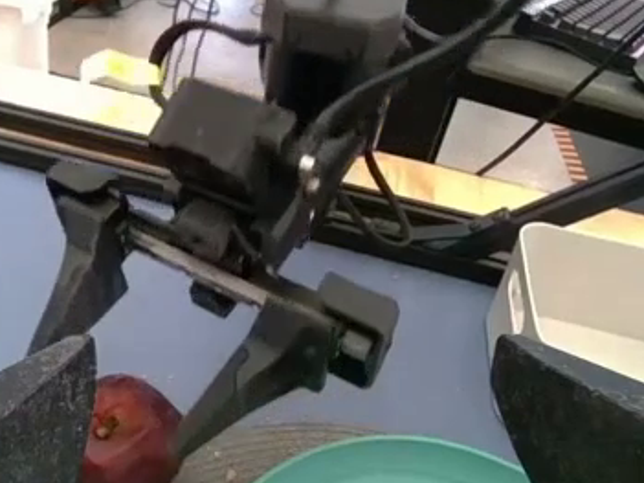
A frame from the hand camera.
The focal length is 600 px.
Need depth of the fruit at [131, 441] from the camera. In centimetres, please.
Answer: 25.7 centimetres
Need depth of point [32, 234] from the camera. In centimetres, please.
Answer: 44.6 centimetres
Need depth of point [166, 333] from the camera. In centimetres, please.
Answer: 39.8 centimetres
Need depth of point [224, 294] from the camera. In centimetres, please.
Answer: 27.6 centimetres
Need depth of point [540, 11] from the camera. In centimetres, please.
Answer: 84.1 centimetres
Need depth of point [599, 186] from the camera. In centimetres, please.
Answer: 47.8 centimetres
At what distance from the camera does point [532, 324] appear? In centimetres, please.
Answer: 37.3 centimetres
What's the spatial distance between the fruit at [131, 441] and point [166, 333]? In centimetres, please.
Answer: 14.5 centimetres
